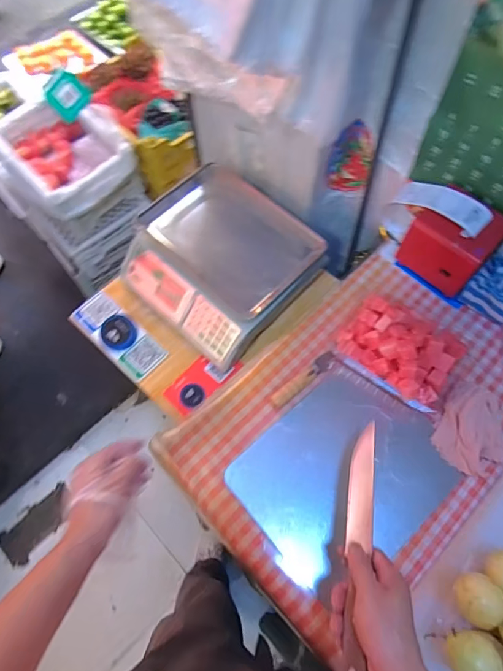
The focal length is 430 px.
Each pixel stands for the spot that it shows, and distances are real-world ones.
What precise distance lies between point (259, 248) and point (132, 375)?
1.213 feet

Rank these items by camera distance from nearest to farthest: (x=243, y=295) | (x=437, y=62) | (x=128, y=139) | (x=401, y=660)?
(x=401, y=660)
(x=437, y=62)
(x=243, y=295)
(x=128, y=139)

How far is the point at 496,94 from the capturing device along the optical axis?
23.41 inches

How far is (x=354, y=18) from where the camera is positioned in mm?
514

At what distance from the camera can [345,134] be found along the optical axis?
79.7 centimetres

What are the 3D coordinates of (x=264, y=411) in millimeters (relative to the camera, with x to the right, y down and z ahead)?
(20, 118, 666)

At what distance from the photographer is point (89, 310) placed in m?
0.94

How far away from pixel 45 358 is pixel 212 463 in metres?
1.20

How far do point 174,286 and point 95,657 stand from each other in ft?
3.70

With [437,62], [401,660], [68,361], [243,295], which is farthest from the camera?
[68,361]

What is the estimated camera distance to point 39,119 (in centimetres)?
146.9

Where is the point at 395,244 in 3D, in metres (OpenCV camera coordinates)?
(0.265, -0.168, 0.793)

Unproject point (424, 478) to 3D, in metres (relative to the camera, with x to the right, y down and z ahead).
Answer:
(0.250, 0.208, 0.623)

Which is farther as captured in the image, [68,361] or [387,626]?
[68,361]

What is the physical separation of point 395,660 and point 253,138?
0.86 metres

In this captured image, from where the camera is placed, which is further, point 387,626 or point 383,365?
point 383,365

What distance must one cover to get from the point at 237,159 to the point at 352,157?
24.1cm

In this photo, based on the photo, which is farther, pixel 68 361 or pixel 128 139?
pixel 68 361

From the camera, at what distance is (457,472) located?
62.4 cm

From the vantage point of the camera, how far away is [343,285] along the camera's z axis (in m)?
0.77

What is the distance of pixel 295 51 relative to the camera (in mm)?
533

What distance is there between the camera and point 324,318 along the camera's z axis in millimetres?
735

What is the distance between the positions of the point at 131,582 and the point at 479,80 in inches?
59.76
